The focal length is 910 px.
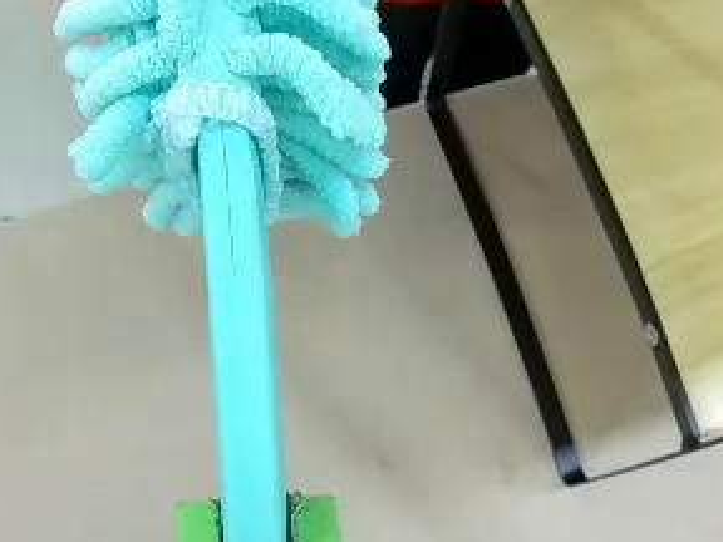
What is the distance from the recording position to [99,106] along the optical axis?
0.471 feet

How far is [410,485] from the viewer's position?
41.4 centimetres

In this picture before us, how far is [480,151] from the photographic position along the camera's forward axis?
46.5 centimetres

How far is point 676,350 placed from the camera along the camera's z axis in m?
0.271

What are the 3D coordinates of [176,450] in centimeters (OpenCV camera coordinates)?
(-8.5, 8.4, 41.5)

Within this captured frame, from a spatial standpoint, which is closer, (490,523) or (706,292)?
(706,292)

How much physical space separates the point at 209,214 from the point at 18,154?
57.20 inches

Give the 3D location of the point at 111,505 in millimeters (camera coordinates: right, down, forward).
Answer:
(-115, 111, 406)

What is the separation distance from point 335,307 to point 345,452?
70 millimetres

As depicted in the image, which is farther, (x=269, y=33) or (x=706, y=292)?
(x=706, y=292)

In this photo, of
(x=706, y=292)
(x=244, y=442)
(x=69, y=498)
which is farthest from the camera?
(x=69, y=498)

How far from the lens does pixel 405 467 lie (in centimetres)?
41.6

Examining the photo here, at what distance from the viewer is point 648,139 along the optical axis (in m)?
0.292

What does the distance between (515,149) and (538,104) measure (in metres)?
0.030

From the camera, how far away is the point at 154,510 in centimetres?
40.6

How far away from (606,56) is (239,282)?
0.676 ft

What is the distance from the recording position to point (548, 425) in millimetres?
421

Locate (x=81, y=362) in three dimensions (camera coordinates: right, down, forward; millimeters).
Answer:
(-135, 45, 426)

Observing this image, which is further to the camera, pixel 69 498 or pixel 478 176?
pixel 478 176

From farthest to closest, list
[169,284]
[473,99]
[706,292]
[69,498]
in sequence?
1. [473,99]
2. [169,284]
3. [69,498]
4. [706,292]

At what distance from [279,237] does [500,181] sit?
0.379 feet

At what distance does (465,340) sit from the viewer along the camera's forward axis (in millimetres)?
436

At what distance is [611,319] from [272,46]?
1.091 ft
